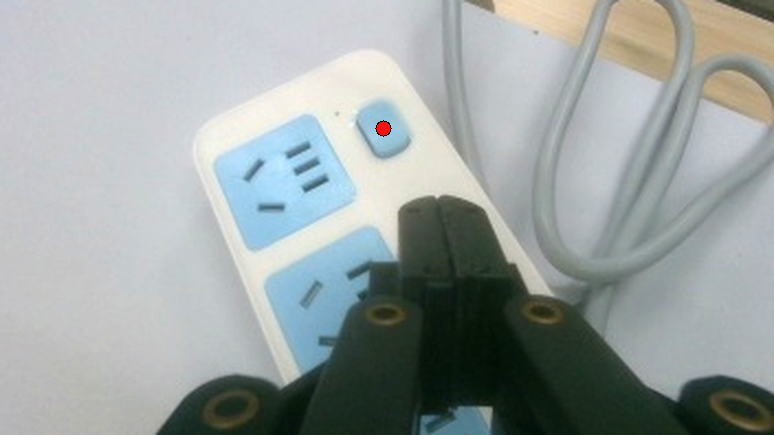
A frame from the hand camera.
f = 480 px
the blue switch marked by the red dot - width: 1.3 cm.
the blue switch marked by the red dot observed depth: 14.4 cm.
